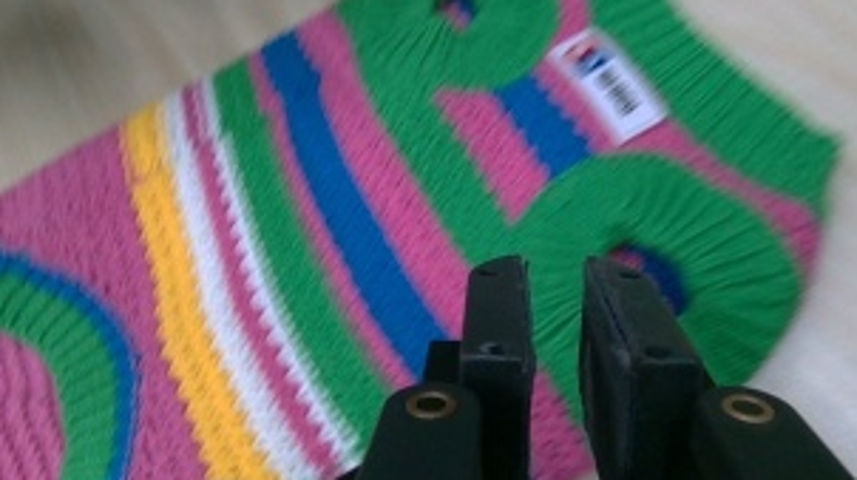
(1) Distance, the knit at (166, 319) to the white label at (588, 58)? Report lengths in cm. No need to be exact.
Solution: That's roughly 14 centimeters.
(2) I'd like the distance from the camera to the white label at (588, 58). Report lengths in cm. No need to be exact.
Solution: Roughly 18 centimeters from the viewpoint.
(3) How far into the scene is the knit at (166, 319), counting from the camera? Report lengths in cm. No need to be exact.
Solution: Close to 17 centimeters.
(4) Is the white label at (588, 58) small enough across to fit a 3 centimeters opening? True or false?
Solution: True.
